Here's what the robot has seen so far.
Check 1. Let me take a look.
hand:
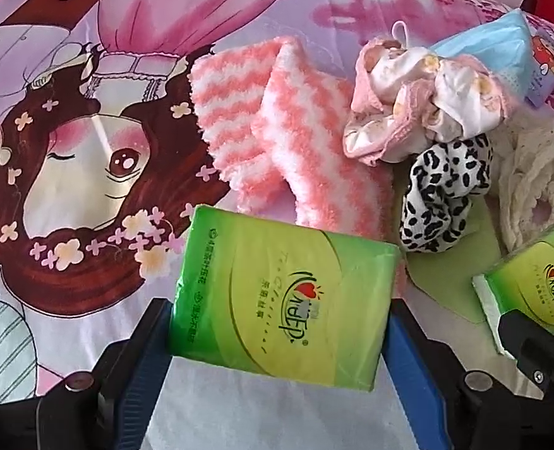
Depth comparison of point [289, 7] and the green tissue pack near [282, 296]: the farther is point [289, 7].
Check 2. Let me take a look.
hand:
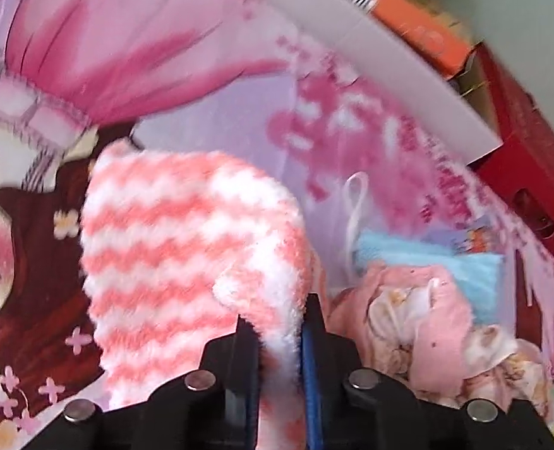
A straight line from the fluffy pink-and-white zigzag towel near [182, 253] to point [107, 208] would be 3.5 cm long.
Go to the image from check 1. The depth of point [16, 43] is 23.9 cm.
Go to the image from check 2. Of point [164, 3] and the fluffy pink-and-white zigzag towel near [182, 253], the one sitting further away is point [164, 3].
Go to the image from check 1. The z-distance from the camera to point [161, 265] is 18.2 cm.
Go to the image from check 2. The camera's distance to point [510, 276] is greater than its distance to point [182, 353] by 25.0 cm.
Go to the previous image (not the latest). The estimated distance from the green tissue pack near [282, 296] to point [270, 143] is 8.8 cm.
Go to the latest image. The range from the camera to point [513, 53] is 58.2 cm.
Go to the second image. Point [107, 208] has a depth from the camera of 14.1 cm.
